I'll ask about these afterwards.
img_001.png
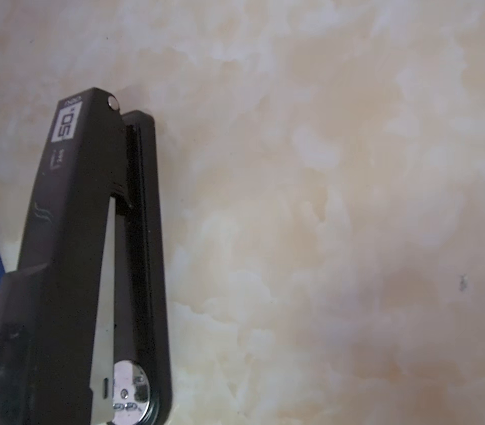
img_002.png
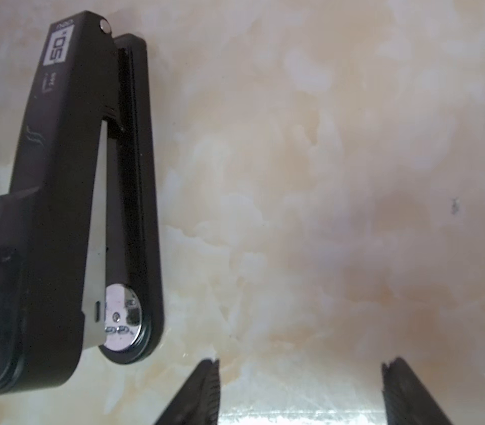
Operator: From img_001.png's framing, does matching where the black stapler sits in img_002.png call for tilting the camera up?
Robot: no
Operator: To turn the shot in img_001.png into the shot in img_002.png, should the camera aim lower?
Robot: yes
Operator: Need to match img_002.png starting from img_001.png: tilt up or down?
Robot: down
